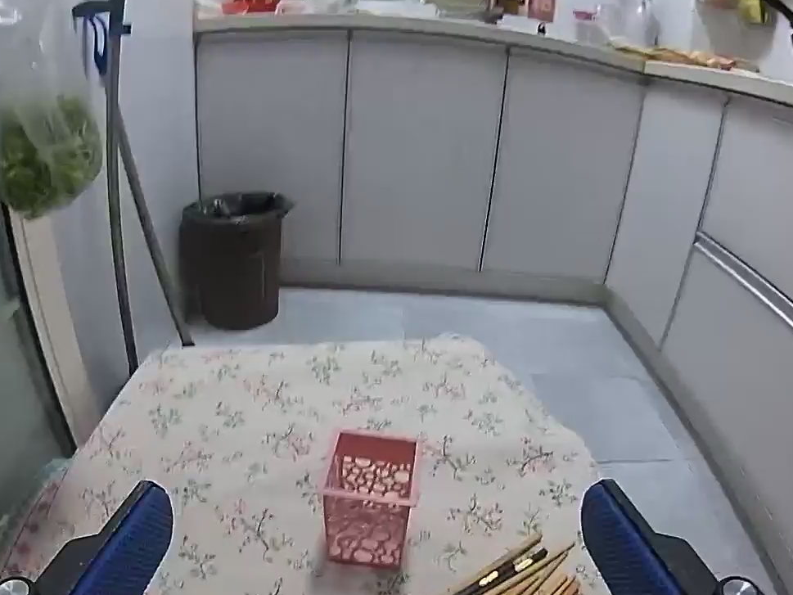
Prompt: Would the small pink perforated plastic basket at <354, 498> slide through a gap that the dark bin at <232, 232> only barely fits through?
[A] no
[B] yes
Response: B

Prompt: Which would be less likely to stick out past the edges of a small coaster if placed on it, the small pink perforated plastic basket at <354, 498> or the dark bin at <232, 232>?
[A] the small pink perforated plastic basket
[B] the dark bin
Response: A

